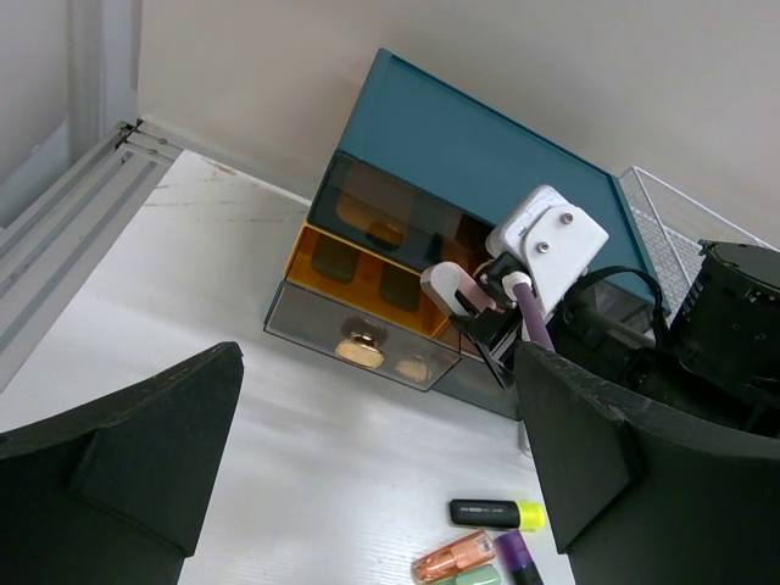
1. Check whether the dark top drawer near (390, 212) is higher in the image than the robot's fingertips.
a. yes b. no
a
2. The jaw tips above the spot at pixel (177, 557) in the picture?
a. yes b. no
a
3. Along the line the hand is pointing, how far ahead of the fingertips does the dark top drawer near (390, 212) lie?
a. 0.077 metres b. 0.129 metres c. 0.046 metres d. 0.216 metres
d
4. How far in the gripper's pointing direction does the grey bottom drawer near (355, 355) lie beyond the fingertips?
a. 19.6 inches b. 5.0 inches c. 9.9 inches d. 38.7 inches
b
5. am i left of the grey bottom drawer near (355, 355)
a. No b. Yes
a
